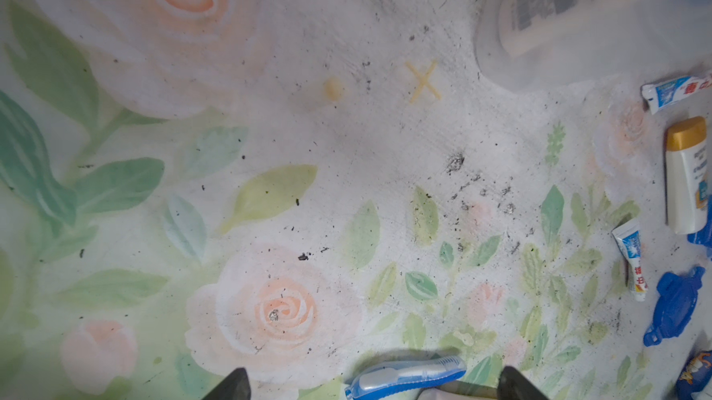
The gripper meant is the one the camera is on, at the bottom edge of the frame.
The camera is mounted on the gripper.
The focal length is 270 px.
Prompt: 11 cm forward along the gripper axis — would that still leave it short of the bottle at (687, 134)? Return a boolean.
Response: true

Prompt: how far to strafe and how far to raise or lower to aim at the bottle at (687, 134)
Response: right by 32.0 cm / up by 4.6 cm

